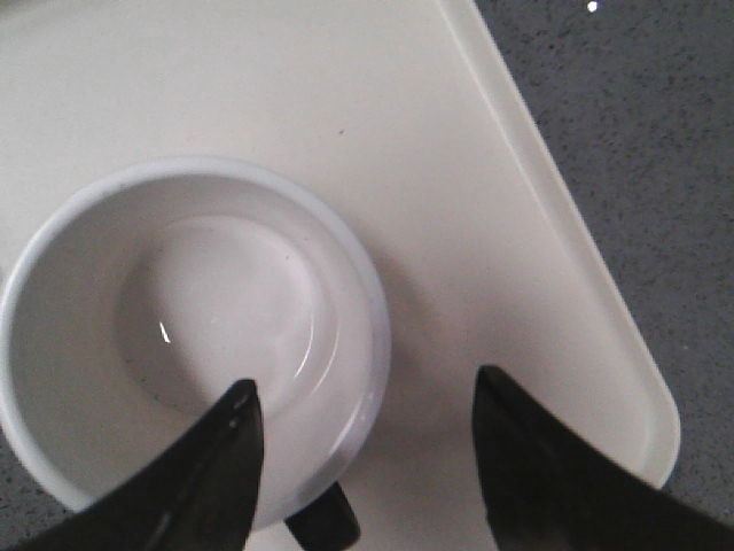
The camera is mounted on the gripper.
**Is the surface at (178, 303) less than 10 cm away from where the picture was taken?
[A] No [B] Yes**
A

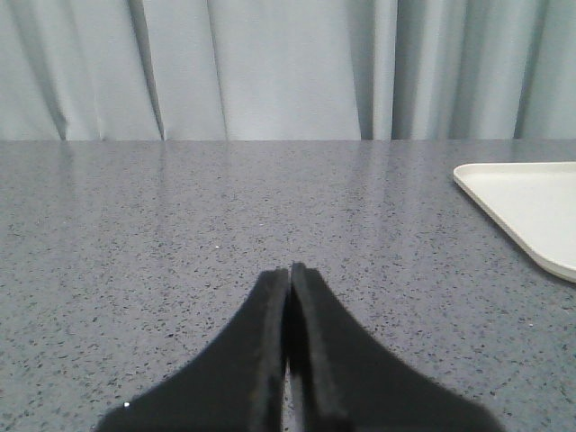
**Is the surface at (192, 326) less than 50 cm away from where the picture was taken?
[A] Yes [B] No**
A

